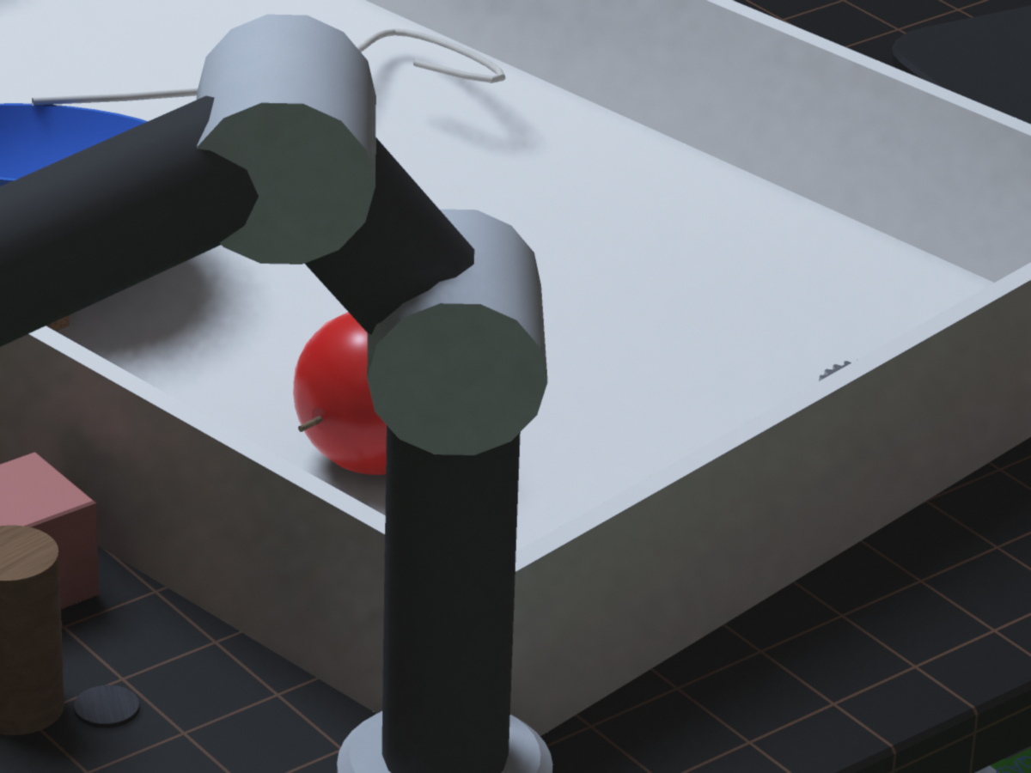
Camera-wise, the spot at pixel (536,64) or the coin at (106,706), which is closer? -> coin at (106,706)
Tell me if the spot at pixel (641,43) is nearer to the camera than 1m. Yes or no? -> no
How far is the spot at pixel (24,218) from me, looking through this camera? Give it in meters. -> 1.04
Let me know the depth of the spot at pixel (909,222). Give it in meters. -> 1.58
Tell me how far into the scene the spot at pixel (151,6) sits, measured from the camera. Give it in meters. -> 1.75
